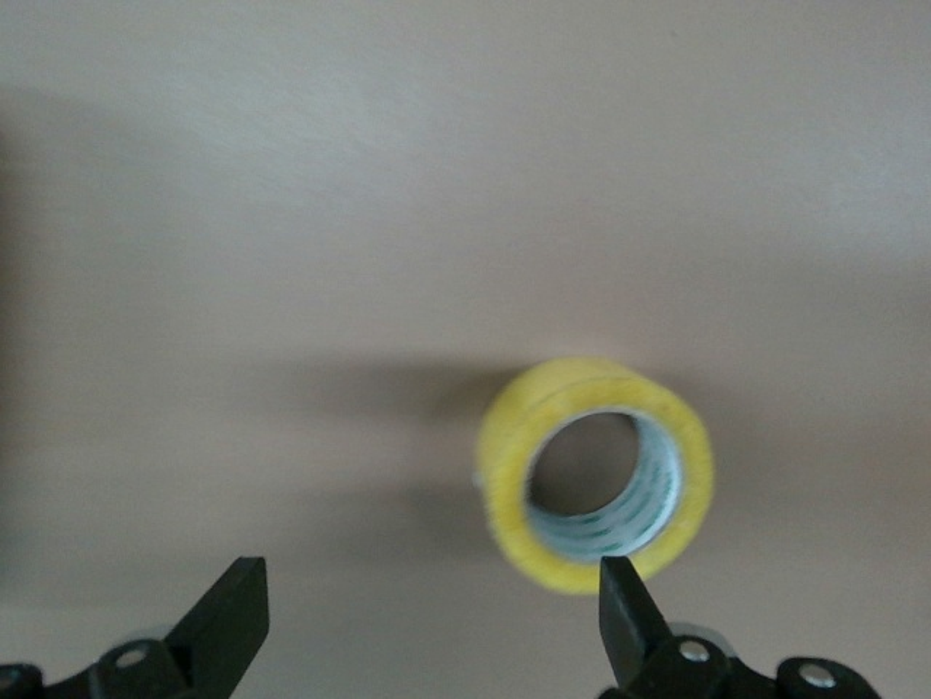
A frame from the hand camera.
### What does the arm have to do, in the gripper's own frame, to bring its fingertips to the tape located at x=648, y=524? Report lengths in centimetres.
right 9.9; down 3.2; forward 11.3

